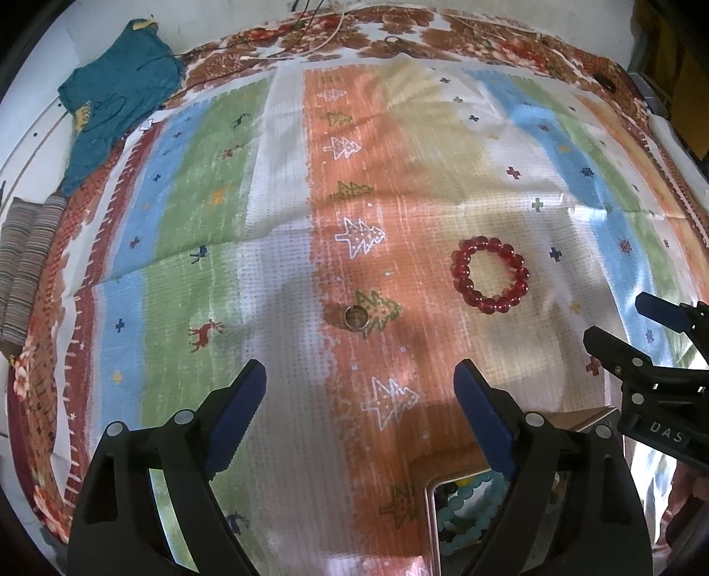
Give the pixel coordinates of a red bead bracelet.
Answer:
(490, 276)

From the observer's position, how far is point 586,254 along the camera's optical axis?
0.206 m

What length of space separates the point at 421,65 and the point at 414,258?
0.415m

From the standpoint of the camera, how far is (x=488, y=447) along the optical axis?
75 mm

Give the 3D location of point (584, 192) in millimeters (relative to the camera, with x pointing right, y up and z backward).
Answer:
(290, 129, -244)

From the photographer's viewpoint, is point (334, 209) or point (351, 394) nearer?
point (351, 394)

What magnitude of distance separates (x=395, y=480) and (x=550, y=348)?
0.541 ft

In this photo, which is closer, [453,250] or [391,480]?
[391,480]

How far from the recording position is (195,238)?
0.784 feet

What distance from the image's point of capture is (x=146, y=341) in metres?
0.200

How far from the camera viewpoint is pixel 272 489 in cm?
15.0

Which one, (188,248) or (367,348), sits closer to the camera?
(367,348)

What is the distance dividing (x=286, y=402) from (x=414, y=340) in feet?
0.341

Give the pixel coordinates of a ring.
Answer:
(356,317)

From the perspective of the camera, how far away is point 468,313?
206mm

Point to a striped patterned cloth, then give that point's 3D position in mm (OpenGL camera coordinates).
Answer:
(283, 212), at (-72, 76, -245)

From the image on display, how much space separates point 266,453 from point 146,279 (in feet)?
0.690

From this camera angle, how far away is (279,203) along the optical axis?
0.827ft

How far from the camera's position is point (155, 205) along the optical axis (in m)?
0.268

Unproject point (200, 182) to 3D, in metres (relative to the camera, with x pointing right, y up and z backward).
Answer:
(-0.194, 0.134, -0.272)
